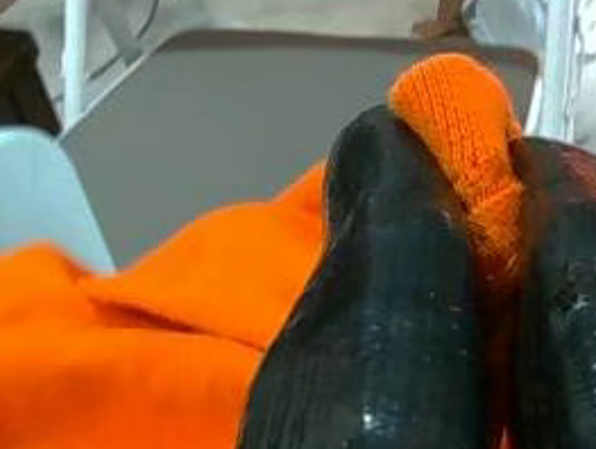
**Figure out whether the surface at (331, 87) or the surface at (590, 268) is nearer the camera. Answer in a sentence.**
Pretty sure it's the surface at (590, 268).

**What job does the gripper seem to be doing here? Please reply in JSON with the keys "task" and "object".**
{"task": "gripping and handling cloth", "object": "orange fabric, probably a garment"}

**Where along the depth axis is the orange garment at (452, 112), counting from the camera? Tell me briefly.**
Somewhere near 3.3 in.

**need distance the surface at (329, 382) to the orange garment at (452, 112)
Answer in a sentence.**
That's roughly 1.2 in.

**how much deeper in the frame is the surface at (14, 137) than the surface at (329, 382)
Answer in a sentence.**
I'd say 11.7 in.

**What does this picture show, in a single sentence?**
It shows a black gripper holding a bit of bright orange fabric in front of a grey panel that looks like part of a chair.

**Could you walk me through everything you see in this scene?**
Two glossy black gripper fingers are in the foreground with a ribbed piece of bright orange cloth pinched between them, and more orange fabric spreads out to the left. Behind them is a flat grey panel with pale metal legs or posts nearby, which looks like a folding chair. A rounded pale blue object sits at the left edge.

